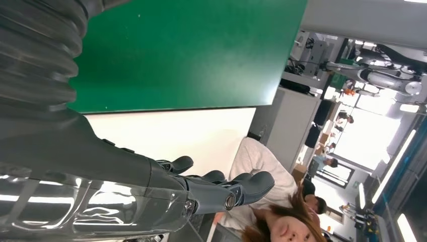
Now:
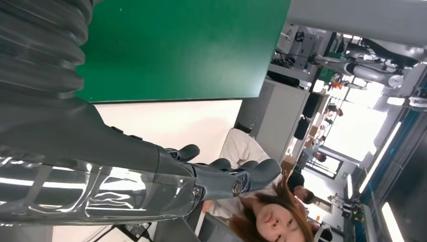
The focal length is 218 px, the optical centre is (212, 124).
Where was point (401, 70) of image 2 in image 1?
[418, 77]
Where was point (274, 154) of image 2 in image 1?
[285, 162]
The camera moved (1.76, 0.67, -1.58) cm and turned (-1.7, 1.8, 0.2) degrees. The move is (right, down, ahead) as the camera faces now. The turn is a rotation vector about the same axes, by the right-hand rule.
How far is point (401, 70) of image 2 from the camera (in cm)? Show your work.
In image 1: (418, 77)
Lens distortion: small
Corrected for the turn = (418, 77) rotated by (1.7, -1.8, -0.2) degrees = (407, 71)
Parallax in x = 407 - 401 = 6 px, too small to triangulate
Estimated depth: about 122.5 cm
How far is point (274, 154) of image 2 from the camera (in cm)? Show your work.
In image 1: (285, 162)
Lens distortion: small
Corrected for the turn = (285, 162) rotated by (1.7, -1.8, -0.2) degrees = (277, 155)
Parallax in x = 277 - 274 = 3 px, too small to triangulate
Estimated depth: about 199.4 cm
